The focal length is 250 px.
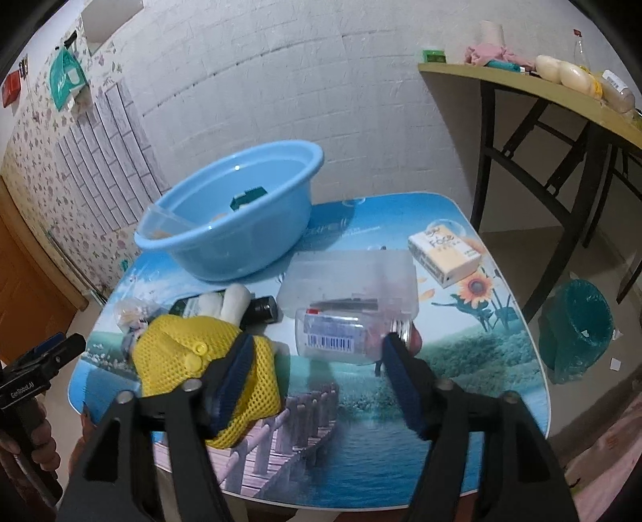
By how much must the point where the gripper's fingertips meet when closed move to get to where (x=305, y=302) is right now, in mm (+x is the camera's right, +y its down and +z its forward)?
(-12, -11, 68)

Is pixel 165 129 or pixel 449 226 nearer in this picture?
pixel 449 226

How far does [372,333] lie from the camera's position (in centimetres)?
15.8

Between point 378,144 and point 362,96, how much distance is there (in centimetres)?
16.2

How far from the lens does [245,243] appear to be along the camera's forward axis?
22.9 centimetres

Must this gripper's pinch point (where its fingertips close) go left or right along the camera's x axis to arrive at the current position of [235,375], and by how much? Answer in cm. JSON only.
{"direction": "left", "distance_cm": 3.2}

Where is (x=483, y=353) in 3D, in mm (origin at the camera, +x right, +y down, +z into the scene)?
(128, 64, 151)

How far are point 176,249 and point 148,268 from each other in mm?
251

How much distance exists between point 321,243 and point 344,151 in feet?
1.71

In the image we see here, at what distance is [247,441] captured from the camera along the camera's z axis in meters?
0.14

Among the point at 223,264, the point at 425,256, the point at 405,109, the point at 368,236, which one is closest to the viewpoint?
the point at 425,256

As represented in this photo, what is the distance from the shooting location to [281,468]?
12.7 cm

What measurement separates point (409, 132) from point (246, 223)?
65.2 cm

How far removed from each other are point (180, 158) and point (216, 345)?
809mm

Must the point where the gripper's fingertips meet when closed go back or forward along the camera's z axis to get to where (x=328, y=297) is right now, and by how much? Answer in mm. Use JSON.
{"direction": "forward", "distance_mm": 62}

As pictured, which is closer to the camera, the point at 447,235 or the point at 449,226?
the point at 447,235

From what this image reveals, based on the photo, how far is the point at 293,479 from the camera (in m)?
0.12

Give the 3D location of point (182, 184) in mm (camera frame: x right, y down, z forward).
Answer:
(-220, -140, 337)

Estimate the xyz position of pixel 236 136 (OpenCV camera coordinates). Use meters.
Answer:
(-0.252, -0.416, 0.653)

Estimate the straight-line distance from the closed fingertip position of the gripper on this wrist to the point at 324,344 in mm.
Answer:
40

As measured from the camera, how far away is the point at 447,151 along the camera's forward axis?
0.65m

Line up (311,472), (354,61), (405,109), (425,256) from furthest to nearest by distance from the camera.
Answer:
(405,109)
(354,61)
(425,256)
(311,472)

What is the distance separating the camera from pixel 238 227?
0.21 metres

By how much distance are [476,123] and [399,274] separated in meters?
0.73

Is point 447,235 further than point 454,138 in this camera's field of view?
No

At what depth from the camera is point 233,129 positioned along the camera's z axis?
63.5 centimetres

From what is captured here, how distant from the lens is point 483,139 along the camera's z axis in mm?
504
